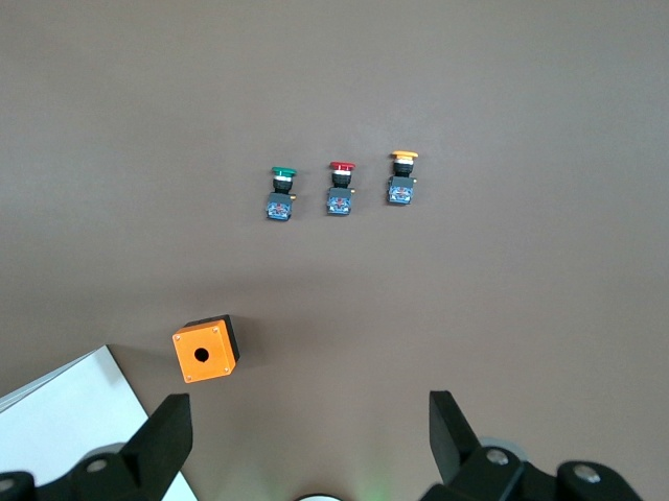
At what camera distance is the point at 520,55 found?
606mm

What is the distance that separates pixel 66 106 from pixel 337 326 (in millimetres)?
540

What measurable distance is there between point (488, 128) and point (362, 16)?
255 millimetres

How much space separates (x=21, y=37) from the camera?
0.597m

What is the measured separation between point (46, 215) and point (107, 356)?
0.799 feet

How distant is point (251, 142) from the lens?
62.1 cm

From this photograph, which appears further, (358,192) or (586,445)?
(586,445)

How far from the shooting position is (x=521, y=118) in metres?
0.618

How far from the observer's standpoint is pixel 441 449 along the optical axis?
0.135 m

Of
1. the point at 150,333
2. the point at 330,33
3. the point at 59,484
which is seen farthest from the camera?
the point at 150,333

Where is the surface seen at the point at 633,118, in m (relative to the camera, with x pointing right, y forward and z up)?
(0.459, 0.619, 0.207)

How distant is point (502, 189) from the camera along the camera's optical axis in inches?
24.93

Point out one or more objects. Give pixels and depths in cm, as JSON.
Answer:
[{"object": "yellow button", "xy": [401, 181], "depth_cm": 60.9}, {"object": "green button", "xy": [281, 196], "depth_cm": 60.9}, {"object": "orange box", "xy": [206, 350], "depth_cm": 61.2}, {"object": "red button", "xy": [340, 190], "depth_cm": 60.7}, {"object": "white cabinet", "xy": [74, 412], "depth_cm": 53.0}]

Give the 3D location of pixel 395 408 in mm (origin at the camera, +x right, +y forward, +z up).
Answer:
(99, 682, -265)

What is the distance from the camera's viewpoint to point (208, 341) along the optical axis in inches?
23.58

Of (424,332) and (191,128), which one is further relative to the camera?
(424,332)

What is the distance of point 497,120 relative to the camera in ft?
2.030

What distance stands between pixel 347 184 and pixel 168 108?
0.297 metres
